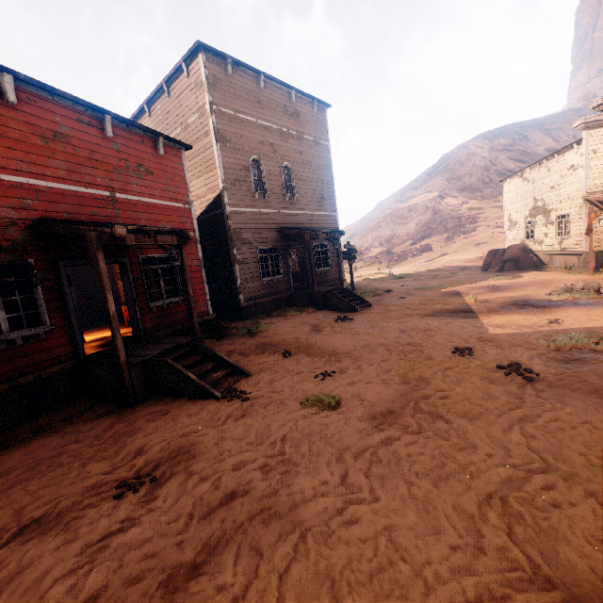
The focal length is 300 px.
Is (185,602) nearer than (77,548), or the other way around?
(185,602)

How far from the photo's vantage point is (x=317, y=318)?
1198cm

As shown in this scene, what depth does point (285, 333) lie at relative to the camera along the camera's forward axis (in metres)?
10.2

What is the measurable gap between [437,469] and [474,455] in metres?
0.53

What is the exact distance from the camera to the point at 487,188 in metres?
53.2

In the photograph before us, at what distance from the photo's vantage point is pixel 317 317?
12.4 metres

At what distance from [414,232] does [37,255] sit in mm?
53497

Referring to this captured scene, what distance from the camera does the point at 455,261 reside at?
32062 millimetres

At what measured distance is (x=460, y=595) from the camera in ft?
7.17

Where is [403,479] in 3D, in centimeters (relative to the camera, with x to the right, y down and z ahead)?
(115, 199, 338)

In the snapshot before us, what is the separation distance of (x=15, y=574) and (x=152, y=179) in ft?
30.7

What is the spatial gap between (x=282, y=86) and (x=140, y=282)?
12.3 meters

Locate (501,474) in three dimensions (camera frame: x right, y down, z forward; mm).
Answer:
(2139, 1847, 3221)

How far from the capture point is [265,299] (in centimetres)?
1392

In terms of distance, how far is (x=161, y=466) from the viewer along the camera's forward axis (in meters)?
4.15

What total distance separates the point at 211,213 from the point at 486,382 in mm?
11922

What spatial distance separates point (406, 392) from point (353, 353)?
2536 mm

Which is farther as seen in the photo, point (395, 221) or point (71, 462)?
point (395, 221)

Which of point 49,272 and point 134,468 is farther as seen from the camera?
point 49,272

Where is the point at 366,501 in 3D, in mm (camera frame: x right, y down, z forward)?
(685, 2095, 3154)

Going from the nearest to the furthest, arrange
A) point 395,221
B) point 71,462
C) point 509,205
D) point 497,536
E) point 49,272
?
point 497,536, point 71,462, point 49,272, point 509,205, point 395,221

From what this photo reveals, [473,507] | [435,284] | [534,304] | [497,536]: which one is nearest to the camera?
[497,536]

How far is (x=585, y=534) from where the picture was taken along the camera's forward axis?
2.51 meters
